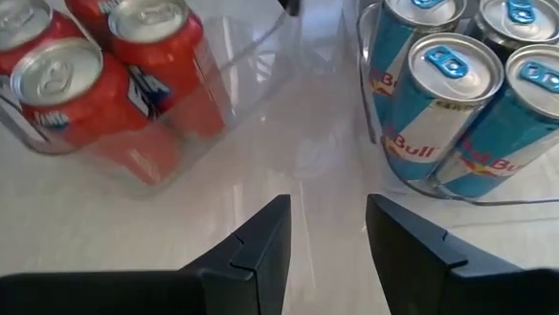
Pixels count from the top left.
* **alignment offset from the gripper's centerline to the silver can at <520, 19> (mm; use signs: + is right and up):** 123, 67
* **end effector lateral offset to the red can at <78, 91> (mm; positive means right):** -142
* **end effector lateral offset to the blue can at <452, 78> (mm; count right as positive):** 71
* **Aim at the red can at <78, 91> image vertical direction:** up
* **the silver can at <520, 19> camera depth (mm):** 191
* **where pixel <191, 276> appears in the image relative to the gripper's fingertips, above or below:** below
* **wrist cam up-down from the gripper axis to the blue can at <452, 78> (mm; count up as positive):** 35
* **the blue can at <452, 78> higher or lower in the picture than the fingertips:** higher
